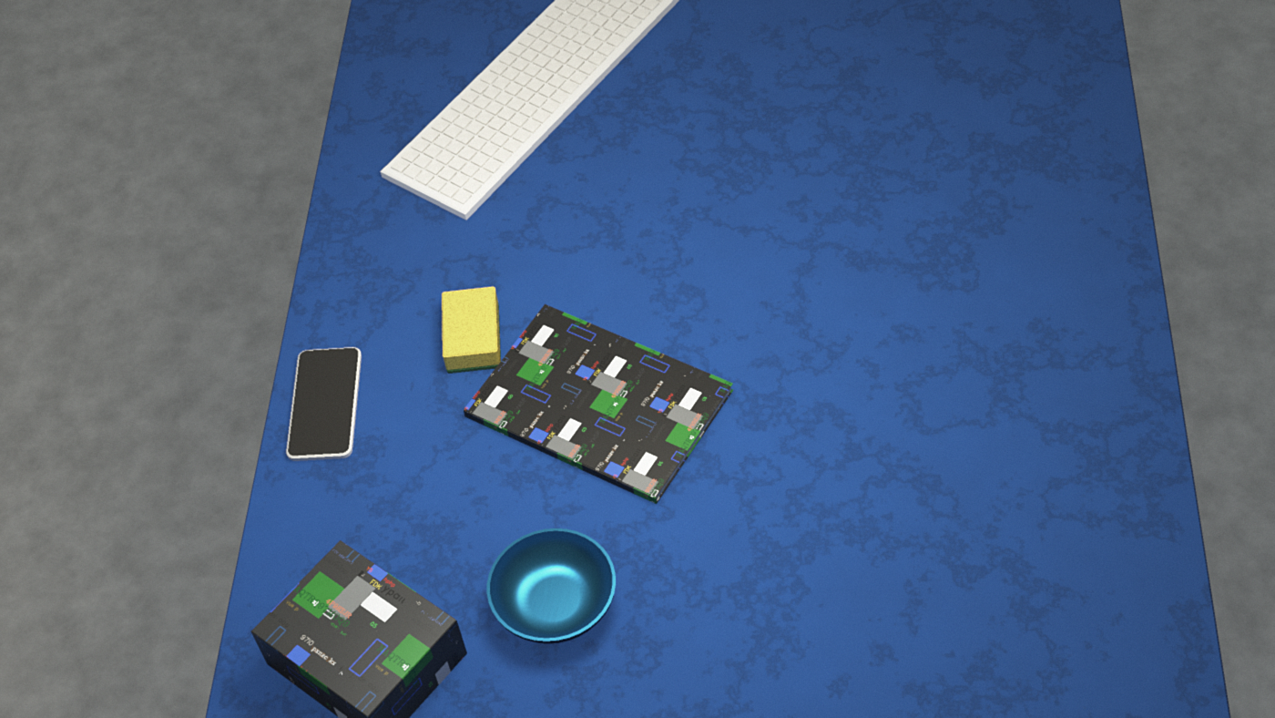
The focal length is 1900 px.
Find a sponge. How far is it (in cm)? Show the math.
Position in the image: (471, 330)
Endpoints: (442, 331), (499, 329)
Apparent span = sqrt((499 - 442)^2 + (331 - 329)^2) = 57 px
Real span: about 6.2 cm
Depth = focal length * real span / apparent span = 1900 * 6.2 / 57 = 206.7 cm
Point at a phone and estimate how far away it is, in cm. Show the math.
Position in the image: (324, 404)
Endpoints: (293, 401), (355, 407)
Apparent span = sqrt((355 - 293)^2 + (407 - 401)^2) = 62 px
Real span: about 7.0 cm
Depth = focal length * real span / apparent span = 1900 * 7.0 / 62 = 214.5 cm
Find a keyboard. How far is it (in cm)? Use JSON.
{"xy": [520, 100], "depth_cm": 229.6}
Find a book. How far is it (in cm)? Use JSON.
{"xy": [599, 402], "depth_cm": 201.8}
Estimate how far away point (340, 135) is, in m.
2.309
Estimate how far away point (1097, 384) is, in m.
1.995
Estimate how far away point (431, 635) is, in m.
1.799
